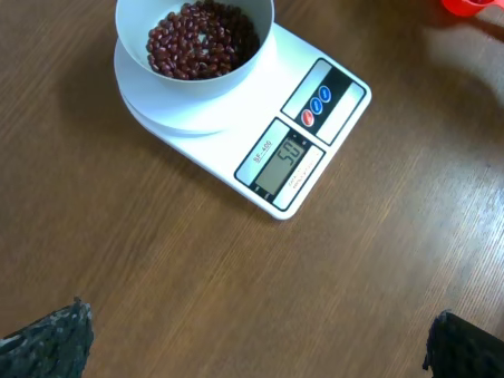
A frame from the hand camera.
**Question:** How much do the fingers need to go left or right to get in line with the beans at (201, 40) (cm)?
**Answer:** left: 5.6 centimeters

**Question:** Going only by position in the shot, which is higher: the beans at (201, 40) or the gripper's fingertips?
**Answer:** the beans at (201, 40)

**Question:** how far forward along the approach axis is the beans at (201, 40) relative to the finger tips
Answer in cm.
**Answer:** ~27.1 centimeters

